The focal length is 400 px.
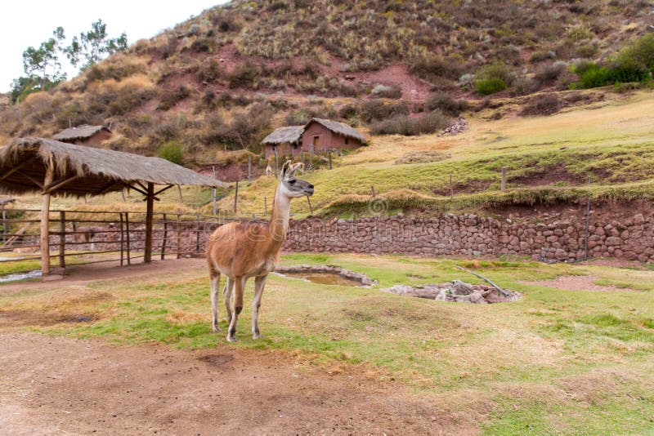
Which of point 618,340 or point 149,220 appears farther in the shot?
point 149,220

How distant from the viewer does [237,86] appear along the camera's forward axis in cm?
5684

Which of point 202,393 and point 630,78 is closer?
point 202,393

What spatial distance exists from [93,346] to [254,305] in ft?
7.78

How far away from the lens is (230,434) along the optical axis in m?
3.58

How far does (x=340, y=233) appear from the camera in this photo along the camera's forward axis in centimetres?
2008

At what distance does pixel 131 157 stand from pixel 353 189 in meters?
12.7

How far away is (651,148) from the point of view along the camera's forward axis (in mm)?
17891

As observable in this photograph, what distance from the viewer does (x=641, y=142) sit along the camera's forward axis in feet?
62.0

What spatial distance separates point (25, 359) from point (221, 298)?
13.7 feet

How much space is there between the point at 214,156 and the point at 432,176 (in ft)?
77.0

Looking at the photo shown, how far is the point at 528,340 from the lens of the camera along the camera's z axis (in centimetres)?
638

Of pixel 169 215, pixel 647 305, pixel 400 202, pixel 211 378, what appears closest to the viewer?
pixel 211 378

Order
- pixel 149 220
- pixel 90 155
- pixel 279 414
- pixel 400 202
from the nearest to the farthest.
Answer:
pixel 279 414 < pixel 90 155 < pixel 149 220 < pixel 400 202

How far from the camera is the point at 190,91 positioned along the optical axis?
54.3 metres

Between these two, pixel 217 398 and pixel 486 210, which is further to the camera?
pixel 486 210

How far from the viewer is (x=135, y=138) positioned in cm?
4372

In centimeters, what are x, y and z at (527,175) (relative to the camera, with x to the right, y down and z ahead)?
(981, -206, 1936)

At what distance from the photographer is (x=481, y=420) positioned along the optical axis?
3914 mm

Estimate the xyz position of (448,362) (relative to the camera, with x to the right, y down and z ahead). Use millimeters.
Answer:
(1651, 1963, 5387)

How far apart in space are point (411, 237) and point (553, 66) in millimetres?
36337

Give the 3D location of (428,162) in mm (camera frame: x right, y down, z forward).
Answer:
(6590, -3626, 25641)

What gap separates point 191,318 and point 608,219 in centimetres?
1519
